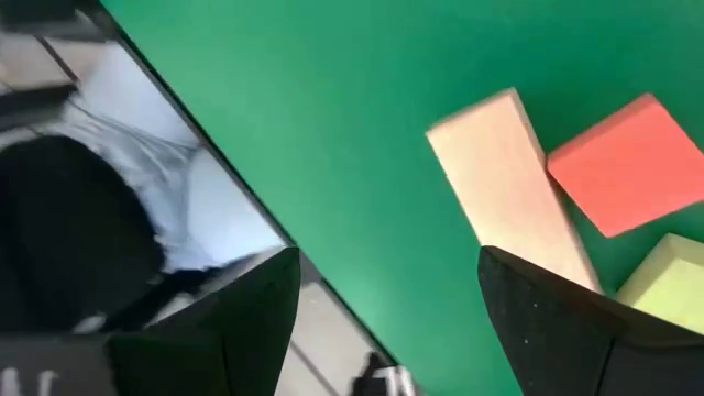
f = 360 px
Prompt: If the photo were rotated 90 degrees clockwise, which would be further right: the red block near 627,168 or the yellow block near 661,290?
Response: the red block

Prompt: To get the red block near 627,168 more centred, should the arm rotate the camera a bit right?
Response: yes

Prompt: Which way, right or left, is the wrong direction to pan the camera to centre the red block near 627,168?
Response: left

